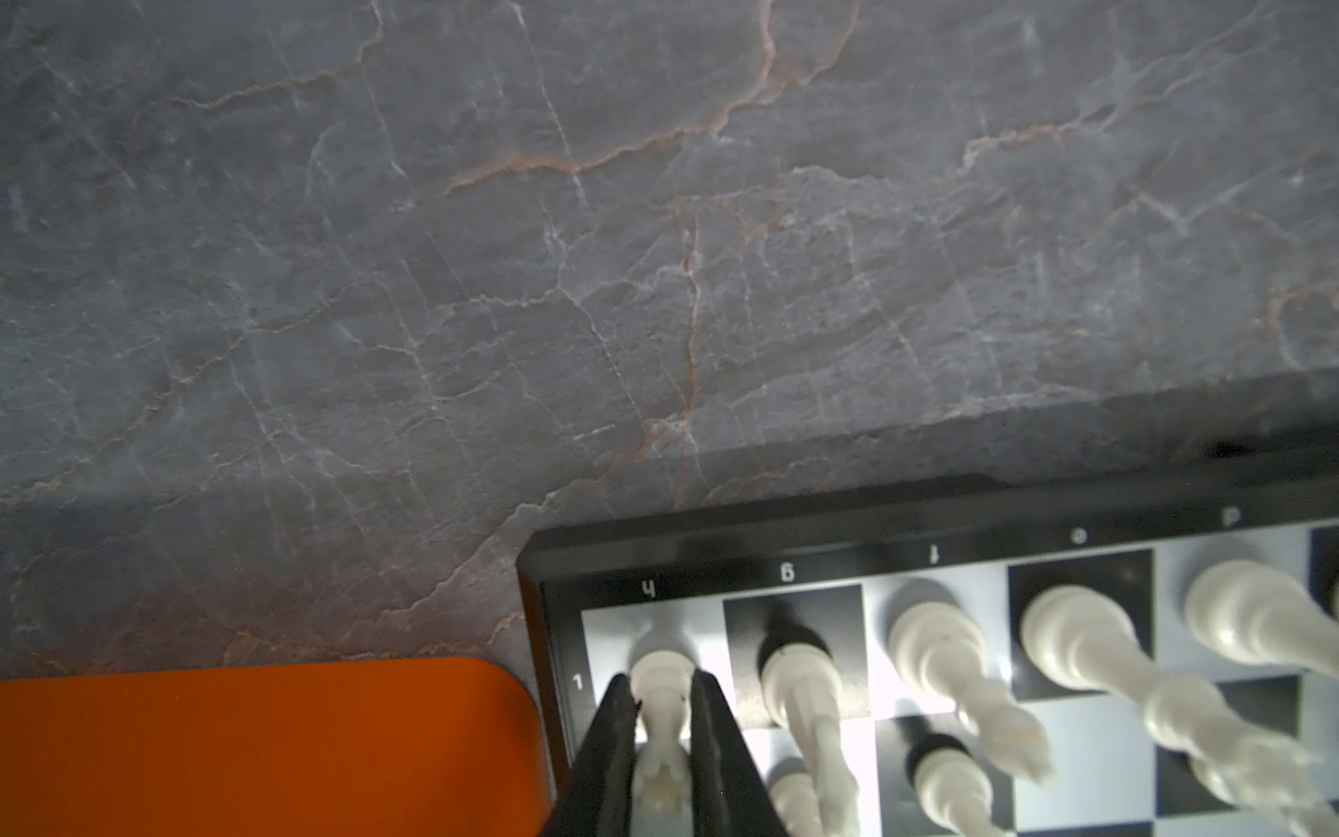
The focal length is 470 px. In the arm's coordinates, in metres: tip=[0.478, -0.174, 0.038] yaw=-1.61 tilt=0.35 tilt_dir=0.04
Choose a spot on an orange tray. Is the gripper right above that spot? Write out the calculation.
Orange tray: at (254, 747)
Going straight down, the gripper lands at: (661, 696)
Error right in the picture ≈ -0.088 m
Error up in the picture ≈ -0.014 m
Picture right, in the arm's axes = (cos(yaw), sin(yaw)) = (cos(-1.61), sin(-1.61)) = (-0.039, -0.999)
Picture up, in the arm's axes = (-sin(yaw), cos(yaw)) = (0.999, -0.039)
Move = error right * picture right + error up * picture up = -0.088 * (-0.039, -0.999) + (-0.014) * (0.999, -0.039) = (-0.011, 0.088) m
New position = tip + move = (0.478, -0.174) + (-0.011, 0.088) = (0.467, -0.086) m
Distance to move = sqrt((-0.011)^2 + 0.088^2) = 0.089 m
Lined up (within 0.02 m)? 0.089 >= 0.02, so no
